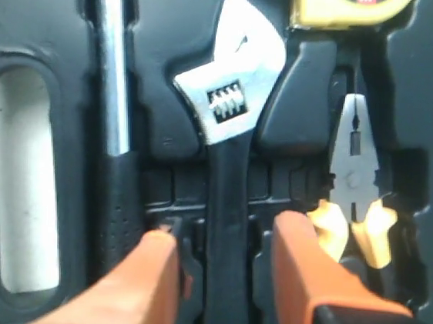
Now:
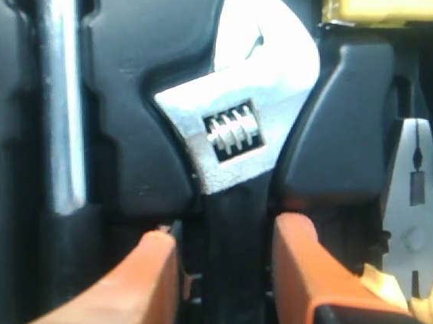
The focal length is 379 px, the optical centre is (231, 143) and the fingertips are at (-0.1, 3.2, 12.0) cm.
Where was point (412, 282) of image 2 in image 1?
[351, 211]
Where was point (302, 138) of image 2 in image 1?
[273, 107]
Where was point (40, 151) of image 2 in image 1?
[99, 114]
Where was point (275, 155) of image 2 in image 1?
[255, 119]
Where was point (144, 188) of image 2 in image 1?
[167, 140]
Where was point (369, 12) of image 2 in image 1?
[318, 19]
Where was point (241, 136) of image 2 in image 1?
[232, 105]
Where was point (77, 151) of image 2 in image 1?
[123, 114]
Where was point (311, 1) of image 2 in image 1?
[282, 12]
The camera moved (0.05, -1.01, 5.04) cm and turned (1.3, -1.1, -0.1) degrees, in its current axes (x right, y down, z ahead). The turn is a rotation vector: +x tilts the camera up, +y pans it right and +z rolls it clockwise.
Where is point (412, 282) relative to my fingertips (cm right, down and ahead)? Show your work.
Match in image 1: (351, 211)
Lens distortion: small
With the camera's turn undone = (351, 211) rotated by (-1.3, 1.1, 0.1) degrees = (359, 221)
Disparity in y = 221 − 282 = -61 px
Pixels from centre = 221 − 143 = 78 px
Depth = (focal length × move down − pixels from centre × move ahead) / disparity = (379 × (-1.01) − 78 × 5.04) / (-61) = (-382.79 − 393.12) / (-61) = -775.91 / (-61) = 12.7 cm
Right of the camera = (x − centre x) × depth / focal length = (412 − 231) × 12.7 / 379 = 6.1 cm
Down from the camera = (y − centre y) × depth / focal length = (282 − 143) × 12.7 / 379 = 4.7 cm
From the fingertips = (right, down, depth) − fingertips = (6.1, 4.7, 12.7) − (-0.1, 3.2, 12.0) = (6.2, 1.5, 0.7) cm
Between the fingers? no
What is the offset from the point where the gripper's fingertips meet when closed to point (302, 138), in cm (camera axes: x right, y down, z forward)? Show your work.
Match in image 1: (273, 107)
Lens distortion: small
With the camera's turn undone = (273, 107) rotated by (-1.3, 1.1, 0.1) degrees = (280, 116)
Disparity in x = 280 − 302 = -22 px
Pixels from centre = 280 − 231 = 49 px
Depth = (focal length × move right − pixels from centre × move ahead) / disparity = (379 × 0.05 − 49 × 5.04) / (-22) = (18.95 − 246.96) / (-22) = -228.01 / (-22) = 10.4 cm
Right of the camera = (x − centre x) × depth / focal length = (302 − 231) × 10.4 / 379 = 1.9 cm
Down from the camera = (y − centre y) × depth / focal length = (138 − 143) × 10.4 / 379 = -0.1 cm
From the fingertips = (right, down, depth) − fingertips = (1.9, -0.1, 10.4) − (-0.1, 3.2, 12.0) = (2.0, -3.3, -1.6) cm
Between the fingers? no
